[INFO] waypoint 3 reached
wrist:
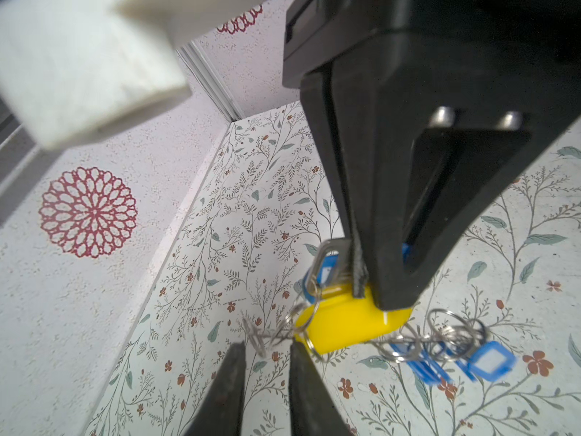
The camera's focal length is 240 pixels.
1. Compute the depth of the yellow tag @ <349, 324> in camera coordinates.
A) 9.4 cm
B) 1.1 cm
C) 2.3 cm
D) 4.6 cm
A) 9.4 cm
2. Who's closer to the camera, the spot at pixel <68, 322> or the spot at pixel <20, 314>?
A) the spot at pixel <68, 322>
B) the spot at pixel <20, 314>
B) the spot at pixel <20, 314>
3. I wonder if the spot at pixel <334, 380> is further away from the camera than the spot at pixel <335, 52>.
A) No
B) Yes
B) Yes
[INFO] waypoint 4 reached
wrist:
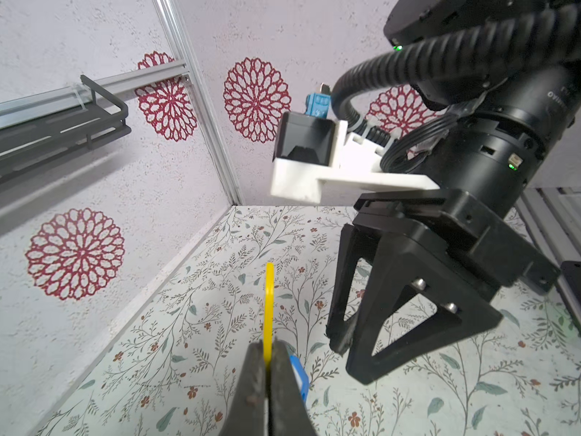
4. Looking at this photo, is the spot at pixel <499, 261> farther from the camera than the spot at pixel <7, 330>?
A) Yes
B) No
B) No
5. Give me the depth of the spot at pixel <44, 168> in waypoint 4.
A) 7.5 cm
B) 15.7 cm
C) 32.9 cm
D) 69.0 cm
C) 32.9 cm
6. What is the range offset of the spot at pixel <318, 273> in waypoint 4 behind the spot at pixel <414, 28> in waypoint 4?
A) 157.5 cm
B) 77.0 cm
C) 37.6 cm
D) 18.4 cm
C) 37.6 cm
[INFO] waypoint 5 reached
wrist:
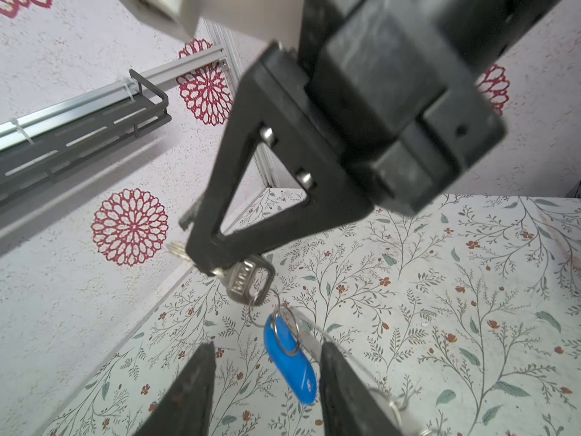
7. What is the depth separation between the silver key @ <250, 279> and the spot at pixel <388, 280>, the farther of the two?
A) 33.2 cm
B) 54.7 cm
A) 33.2 cm
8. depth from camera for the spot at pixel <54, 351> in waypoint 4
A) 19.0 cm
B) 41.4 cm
B) 41.4 cm
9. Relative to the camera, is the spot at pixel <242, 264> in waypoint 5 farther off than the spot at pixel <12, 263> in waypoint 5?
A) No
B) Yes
A) No
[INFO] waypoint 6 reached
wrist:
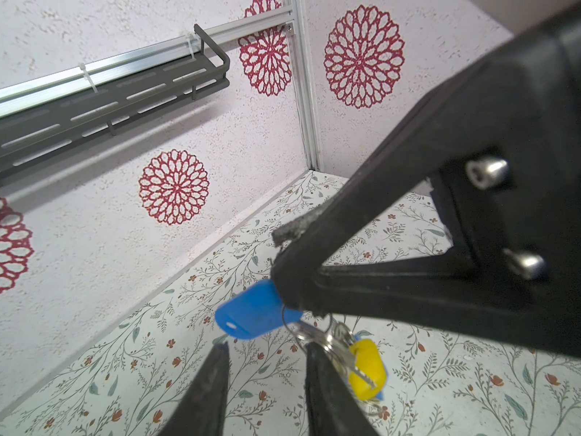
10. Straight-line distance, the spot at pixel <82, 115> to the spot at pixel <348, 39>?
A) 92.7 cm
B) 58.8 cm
B) 58.8 cm
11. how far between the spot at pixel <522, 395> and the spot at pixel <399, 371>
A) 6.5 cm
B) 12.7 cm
B) 12.7 cm
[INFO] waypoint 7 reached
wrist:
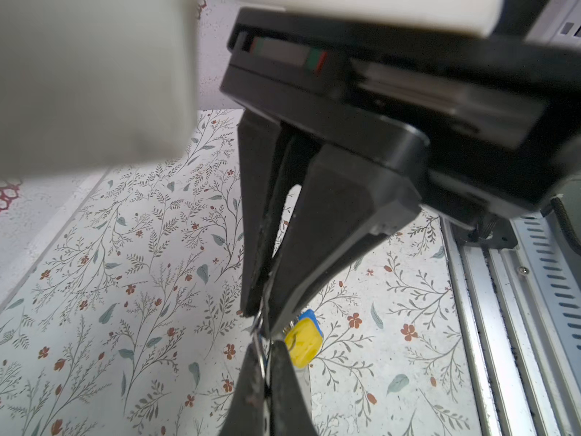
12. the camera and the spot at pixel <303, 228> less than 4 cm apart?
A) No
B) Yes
A) No
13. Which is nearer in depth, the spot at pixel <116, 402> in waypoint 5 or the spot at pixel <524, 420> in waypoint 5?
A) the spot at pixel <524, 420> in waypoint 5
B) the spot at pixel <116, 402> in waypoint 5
A) the spot at pixel <524, 420> in waypoint 5
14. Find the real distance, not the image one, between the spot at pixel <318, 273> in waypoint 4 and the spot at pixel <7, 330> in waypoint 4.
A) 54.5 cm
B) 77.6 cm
A) 54.5 cm
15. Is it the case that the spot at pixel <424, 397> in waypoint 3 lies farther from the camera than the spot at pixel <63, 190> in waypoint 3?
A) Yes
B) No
B) No
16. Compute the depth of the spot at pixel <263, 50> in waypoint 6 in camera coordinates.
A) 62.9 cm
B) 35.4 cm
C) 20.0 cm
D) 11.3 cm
A) 62.9 cm
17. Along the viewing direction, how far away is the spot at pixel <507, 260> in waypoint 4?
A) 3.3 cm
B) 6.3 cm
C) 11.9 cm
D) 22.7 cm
C) 11.9 cm
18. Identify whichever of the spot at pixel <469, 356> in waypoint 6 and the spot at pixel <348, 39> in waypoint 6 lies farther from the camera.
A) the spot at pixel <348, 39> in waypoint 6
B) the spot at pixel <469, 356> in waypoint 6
A) the spot at pixel <348, 39> in waypoint 6
